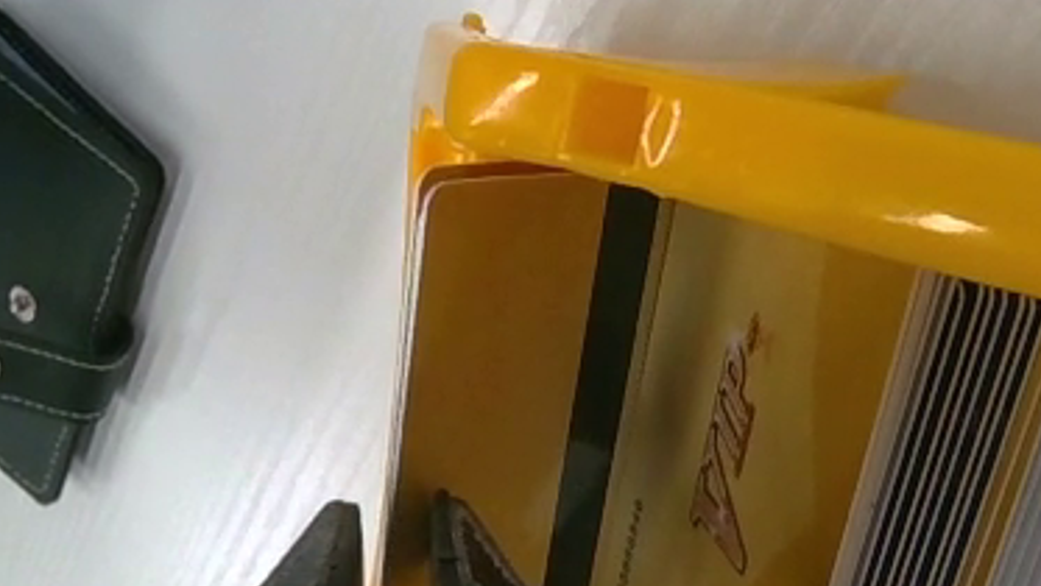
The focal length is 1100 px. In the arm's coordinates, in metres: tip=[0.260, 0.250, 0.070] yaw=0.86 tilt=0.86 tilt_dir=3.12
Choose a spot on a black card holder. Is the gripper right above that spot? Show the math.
Black card holder: at (37, 196)
Where the gripper would land: (590, 426)
Offset right in the picture ≈ -0.137 m
Offset up in the picture ≈ 0.033 m
Picture right, in the arm's axes = (cos(yaw), sin(yaw)) = (cos(0.86), sin(0.86)) = (0.652, 0.758)
Picture up, in the arm's axes = (-sin(yaw), cos(yaw)) = (-0.758, 0.652)
Move = offset right · picture right + offset up · picture up = -0.137 · (0.652, 0.758) + 0.033 · (-0.758, 0.652) = (-0.114, -0.082) m
Goal = tip + move = (0.260, 0.250) + (-0.114, -0.082) = (0.146, 0.168) m
Distance to move = √((-0.114)² + (-0.082)²) = 0.140 m
Lined up (within 0.02 m)? 0.140 ≥ 0.02, so no
